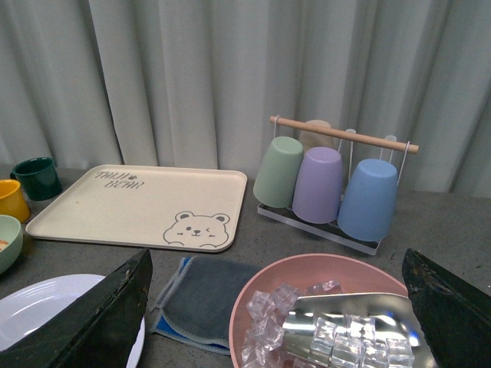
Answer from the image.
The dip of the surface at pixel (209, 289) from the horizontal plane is 4°.
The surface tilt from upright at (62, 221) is 89°.
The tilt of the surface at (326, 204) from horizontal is 89°.
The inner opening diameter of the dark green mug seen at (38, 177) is 62 mm.
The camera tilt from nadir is 61°.
